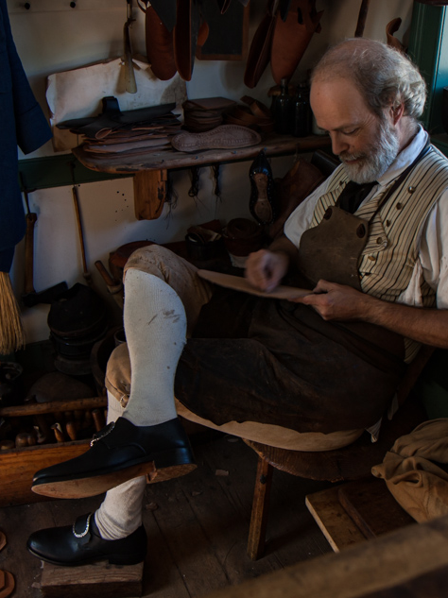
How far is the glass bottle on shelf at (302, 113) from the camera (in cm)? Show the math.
Edge pixels: (301, 83), (302, 136)
Real span ≈ 24.4 cm
Span in the image = sqrt((302 - 301)^2 + (136 - 83)^2) = 53 px
Focal length ≈ 600 px
Distance = focal length * real span / span in the image = 600 * 24.4 / 53 = 276.2 cm
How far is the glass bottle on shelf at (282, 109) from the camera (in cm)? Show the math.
Edge pixels: (282, 79), (282, 134)
Real span ≈ 25.5 cm
Span in the image = 134 - 79 = 55 px
Distance = focal length * real span / span in the image = 600 * 25.5 / 55 = 278.2 cm
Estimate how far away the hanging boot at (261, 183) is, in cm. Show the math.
Edge pixels: (263, 150), (264, 226)
Real span ≈ 34.1 cm
Span in the image = sqrt((264 - 263)^2 + (226 - 150)^2) = 76 px
Distance = focal length * real span / span in the image = 600 * 34.1 / 76 = 269.2 cm
